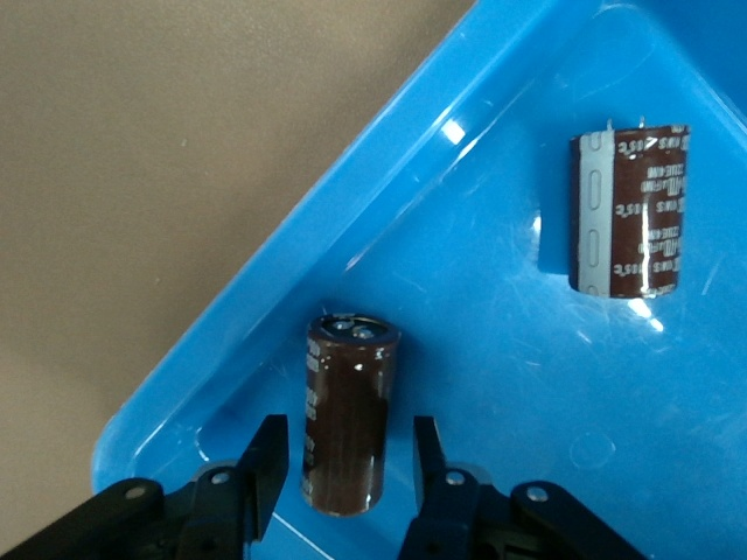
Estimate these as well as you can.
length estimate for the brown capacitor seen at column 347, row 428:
6.5 centimetres
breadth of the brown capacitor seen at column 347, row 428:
2.6 centimetres
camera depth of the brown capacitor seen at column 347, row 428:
13.7 centimetres
